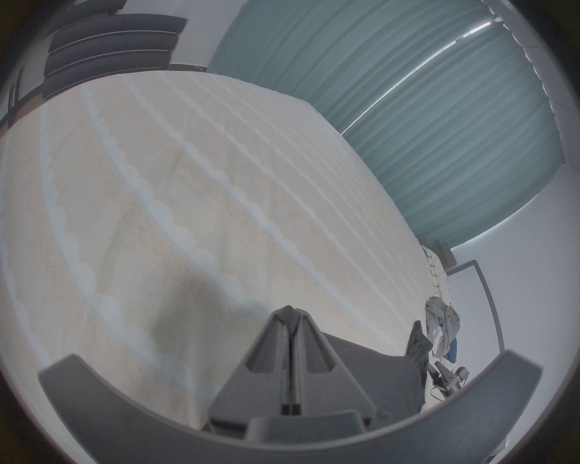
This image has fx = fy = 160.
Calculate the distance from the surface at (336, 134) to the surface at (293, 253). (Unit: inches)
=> 35.3
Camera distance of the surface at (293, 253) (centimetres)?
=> 18.2
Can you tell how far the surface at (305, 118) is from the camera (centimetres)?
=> 55.0
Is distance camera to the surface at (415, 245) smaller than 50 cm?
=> No.
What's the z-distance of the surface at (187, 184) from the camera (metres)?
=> 0.137
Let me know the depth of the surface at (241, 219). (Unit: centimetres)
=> 15.9
